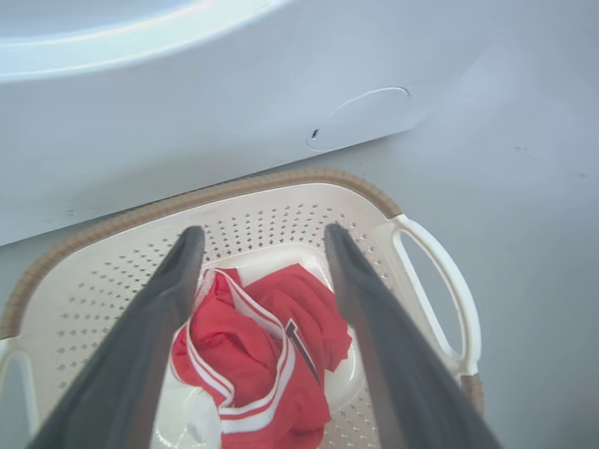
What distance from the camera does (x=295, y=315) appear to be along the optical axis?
31.1 centimetres

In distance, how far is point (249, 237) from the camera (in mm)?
319

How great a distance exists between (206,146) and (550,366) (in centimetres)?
46.7

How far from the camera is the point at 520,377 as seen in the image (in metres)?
0.380

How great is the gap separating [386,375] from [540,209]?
1.639 ft

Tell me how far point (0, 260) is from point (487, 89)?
0.729 m

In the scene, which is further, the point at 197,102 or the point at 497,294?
the point at 497,294

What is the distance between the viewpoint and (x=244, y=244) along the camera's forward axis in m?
0.334

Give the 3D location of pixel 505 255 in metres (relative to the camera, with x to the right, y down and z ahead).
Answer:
(0.264, 0.041, 0.422)

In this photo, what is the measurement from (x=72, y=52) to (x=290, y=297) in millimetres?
264

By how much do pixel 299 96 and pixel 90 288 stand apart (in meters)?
0.248

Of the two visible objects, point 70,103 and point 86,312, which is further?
point 86,312

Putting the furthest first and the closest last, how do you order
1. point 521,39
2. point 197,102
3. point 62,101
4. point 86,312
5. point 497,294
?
1. point 521,39
2. point 497,294
3. point 86,312
4. point 197,102
5. point 62,101

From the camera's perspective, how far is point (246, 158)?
32.8 centimetres

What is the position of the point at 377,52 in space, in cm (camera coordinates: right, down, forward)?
(5.9, -13.2, 23.8)

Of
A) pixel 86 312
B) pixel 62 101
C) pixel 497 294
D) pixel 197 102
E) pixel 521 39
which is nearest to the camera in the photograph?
pixel 62 101

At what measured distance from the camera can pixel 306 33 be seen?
0.193 meters

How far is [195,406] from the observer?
0.317 metres

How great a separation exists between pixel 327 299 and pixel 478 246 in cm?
22.6

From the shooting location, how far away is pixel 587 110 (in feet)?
1.712

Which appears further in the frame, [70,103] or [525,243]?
[525,243]

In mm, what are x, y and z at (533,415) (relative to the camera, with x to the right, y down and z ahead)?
(266, 218, 369)

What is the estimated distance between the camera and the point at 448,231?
422 millimetres
